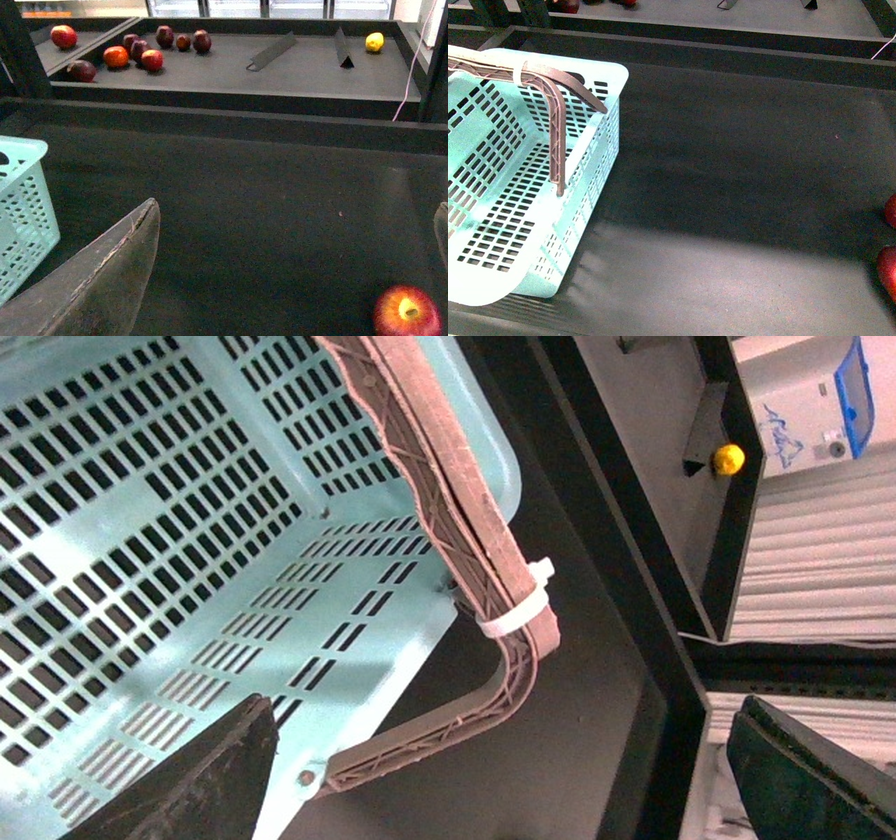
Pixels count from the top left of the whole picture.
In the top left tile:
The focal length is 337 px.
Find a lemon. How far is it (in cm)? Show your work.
Position in the image: (376, 40)
Endpoints: (374, 32), (374, 53)
Span in pixels = 53 - 32 = 21 px
Physical span: about 8.5 cm
Depth = focal length * physical span / span in pixels = 337 * 8.5 / 21 = 136.4 cm
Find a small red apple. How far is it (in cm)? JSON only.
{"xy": [406, 312], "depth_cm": 41.1}
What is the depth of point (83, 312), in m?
0.06
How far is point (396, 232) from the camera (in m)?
0.60
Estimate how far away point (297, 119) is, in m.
0.81
